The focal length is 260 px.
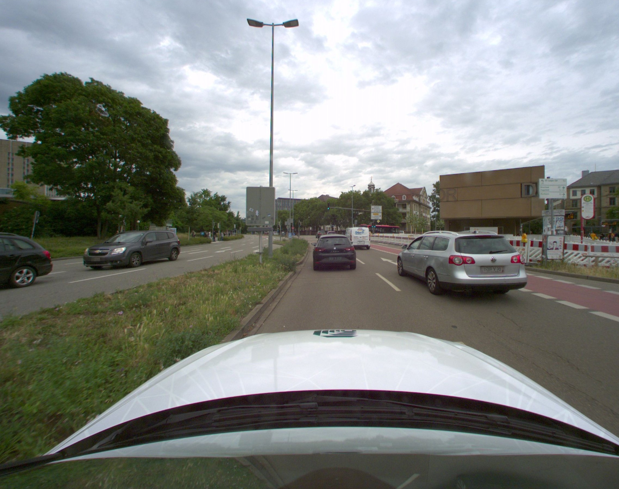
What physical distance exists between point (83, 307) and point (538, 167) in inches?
1239

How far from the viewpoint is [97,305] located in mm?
4959

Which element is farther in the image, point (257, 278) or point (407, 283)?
point (257, 278)

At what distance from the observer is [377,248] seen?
23154 mm

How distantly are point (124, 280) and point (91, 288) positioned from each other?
1.09 meters

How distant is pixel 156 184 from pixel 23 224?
14809 mm

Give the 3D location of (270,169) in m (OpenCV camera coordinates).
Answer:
(-1.95, -3.79, 13.44)

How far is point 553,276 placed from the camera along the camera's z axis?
25.4 ft

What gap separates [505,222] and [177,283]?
1265 inches

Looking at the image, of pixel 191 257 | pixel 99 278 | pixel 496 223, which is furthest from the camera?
pixel 496 223

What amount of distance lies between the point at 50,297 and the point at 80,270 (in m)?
6.21

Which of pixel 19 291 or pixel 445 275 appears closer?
pixel 445 275

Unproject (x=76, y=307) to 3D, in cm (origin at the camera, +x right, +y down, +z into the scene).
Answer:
(-388, 104, 485)

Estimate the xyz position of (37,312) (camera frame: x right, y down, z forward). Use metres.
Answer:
(-4.26, 1.05, 4.62)

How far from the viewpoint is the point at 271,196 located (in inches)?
443

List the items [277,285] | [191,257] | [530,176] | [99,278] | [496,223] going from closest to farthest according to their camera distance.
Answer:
[277,285], [99,278], [191,257], [530,176], [496,223]

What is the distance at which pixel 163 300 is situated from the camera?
5306 mm

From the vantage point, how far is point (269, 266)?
31.5 feet

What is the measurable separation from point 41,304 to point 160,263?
793 centimetres

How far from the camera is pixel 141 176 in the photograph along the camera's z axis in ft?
111

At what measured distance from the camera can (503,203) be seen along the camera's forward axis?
2400 centimetres

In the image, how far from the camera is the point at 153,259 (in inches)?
517

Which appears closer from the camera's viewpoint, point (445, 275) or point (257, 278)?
point (445, 275)
